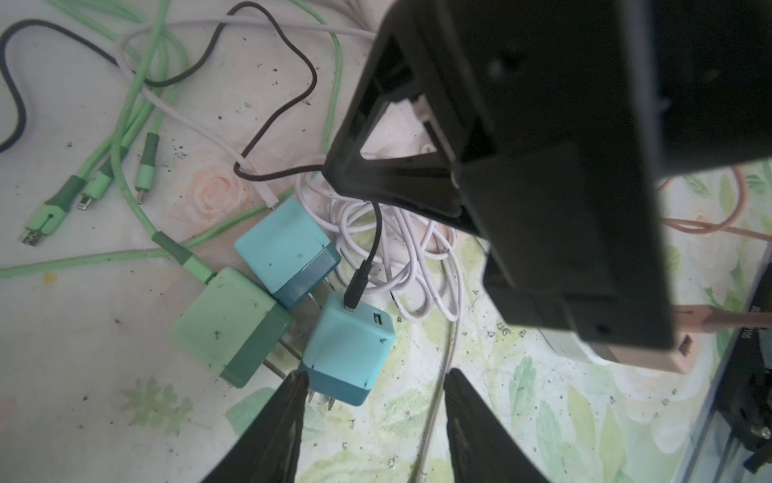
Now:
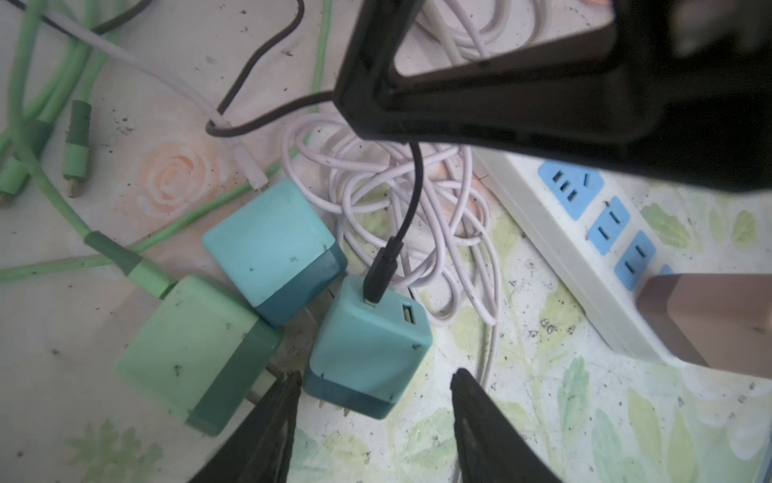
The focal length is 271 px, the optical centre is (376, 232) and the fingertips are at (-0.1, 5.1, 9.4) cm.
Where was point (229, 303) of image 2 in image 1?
[256, 288]
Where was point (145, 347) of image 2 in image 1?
[194, 316]
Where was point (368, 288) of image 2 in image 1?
[347, 298]
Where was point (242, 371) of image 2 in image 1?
[262, 341]
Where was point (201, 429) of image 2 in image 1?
[230, 382]
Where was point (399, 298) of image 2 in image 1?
[370, 308]
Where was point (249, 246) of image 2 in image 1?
[268, 247]
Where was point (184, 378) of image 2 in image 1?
[221, 341]
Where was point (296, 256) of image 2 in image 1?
[302, 254]
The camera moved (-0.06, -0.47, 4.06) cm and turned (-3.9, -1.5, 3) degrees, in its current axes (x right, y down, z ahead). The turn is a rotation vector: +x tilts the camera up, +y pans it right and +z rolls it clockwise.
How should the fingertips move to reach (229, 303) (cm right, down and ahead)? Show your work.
Same point in image 1: (256, 288)
Lens distortion: small
With the camera's turn undone = (256, 288) rotated by (3.9, 1.5, -3) degrees = (268, 274)
Parallax in x = 268 - 229 = 39 px
Pixels from centre = 268 - 376 = -108 px
Depth = (focal length * move right - pixels from centre * move ahead) / parallax = (271 * (-0.06) - (-108) * 4.06) / 39 = (-16.26 - (-438.48)) / 39 = 422.22 / 39 = 10.8 cm
Right of the camera = (x - centre x) * depth / focal length = (229 - 376) * 10.8 / 271 = -5.9 cm
Down from the camera = (y - centre y) * depth / focal length = (303 - 232) * 10.8 / 271 = 2.8 cm
From the fingertips = (right, down, depth) - fingertips = (-5.9, 2.8, 10.8) - (-0.1, 5.1, 9.4) = (-5.8, -2.3, 1.4) cm
Would closing now pinch that exact spot? no
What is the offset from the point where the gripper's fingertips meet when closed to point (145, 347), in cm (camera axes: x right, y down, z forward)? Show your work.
Same point in image 1: (194, 316)
Lens distortion: small
With the camera's turn undone = (194, 316) rotated by (3.9, 1.5, -3) degrees = (211, 304)
Parallax in x = 211 - 145 = 66 px
Pixels from centre = 211 - 376 = -165 px
Depth = (focal length * move right - pixels from centre * move ahead) / parallax = (271 * (-0.06) - (-165) * 4.06) / 66 = (-16.26 - (-669.9)) / 66 = 653.64 / 66 = 9.9 cm
Right of the camera ~ -8.4 cm
Down from the camera ~ 3.9 cm
From the fingertips = (right, down, depth) - fingertips = (-8.4, 3.9, 9.9) - (-0.1, 5.1, 9.4) = (-8.3, -1.2, 0.5) cm
Would closing now pinch that exact spot? no
